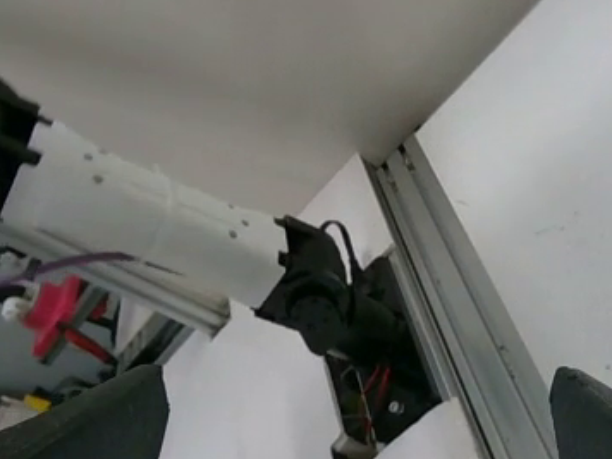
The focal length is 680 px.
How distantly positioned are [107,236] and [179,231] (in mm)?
47

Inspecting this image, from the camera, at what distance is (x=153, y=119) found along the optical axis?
0.787 m

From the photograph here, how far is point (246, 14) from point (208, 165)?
0.606 feet

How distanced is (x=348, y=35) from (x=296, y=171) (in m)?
0.176

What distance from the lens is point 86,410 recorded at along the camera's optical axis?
4.55 inches

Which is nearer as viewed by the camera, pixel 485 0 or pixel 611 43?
pixel 611 43

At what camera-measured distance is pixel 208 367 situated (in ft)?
2.982

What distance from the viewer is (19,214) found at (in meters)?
0.449

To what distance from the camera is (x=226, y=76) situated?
76.7cm

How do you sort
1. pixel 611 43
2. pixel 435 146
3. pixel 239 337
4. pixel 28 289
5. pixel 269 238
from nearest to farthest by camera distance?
1. pixel 269 238
2. pixel 611 43
3. pixel 435 146
4. pixel 239 337
5. pixel 28 289

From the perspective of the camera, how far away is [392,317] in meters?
0.596

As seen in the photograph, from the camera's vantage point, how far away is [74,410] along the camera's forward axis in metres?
0.116

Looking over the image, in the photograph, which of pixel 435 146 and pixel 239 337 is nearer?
pixel 435 146

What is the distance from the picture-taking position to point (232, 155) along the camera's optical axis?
0.825 metres

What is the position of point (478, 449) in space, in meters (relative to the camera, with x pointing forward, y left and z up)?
(0.469, -0.125, -0.160)

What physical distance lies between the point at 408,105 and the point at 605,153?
0.321 meters

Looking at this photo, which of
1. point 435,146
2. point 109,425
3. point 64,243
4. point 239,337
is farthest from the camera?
point 239,337

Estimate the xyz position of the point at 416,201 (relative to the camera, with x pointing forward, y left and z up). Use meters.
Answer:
(0.711, -0.118, 0.029)

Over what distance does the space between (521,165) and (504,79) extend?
0.422 ft

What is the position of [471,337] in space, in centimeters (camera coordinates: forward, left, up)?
(54.4, -13.7, -8.9)

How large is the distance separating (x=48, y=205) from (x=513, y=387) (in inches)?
13.59

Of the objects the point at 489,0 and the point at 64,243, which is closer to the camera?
the point at 64,243

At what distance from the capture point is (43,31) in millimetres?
719
